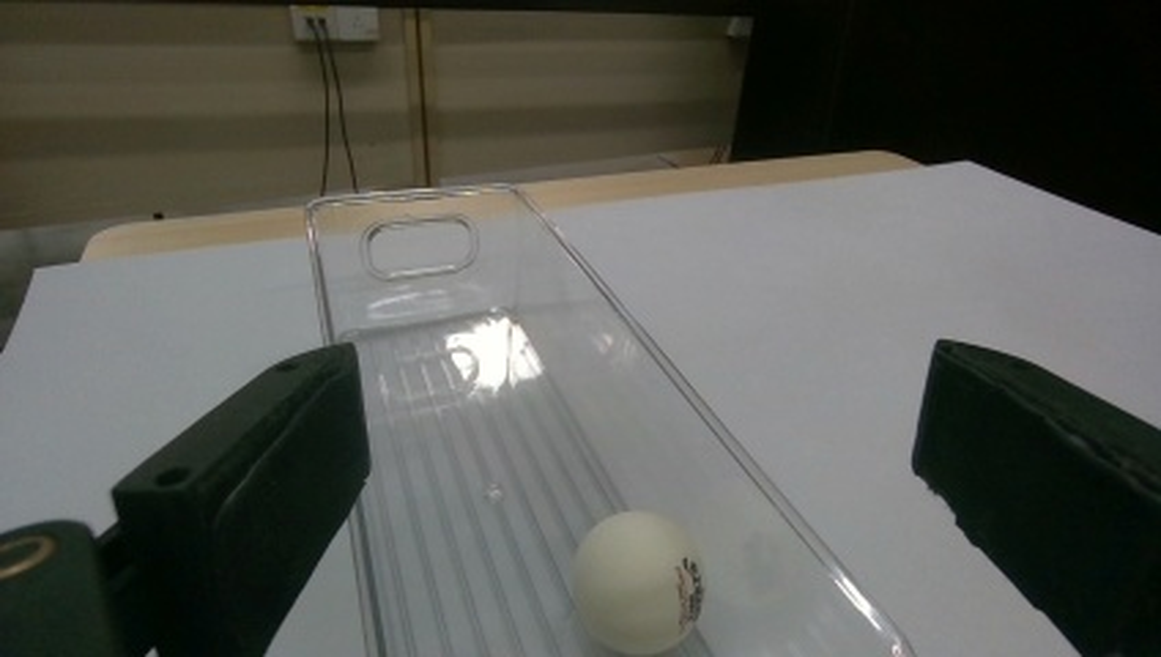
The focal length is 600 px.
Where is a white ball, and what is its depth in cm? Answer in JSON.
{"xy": [639, 587], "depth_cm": 16.8}
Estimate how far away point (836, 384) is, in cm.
30.8
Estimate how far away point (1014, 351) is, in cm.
34.8
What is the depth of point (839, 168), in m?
0.66
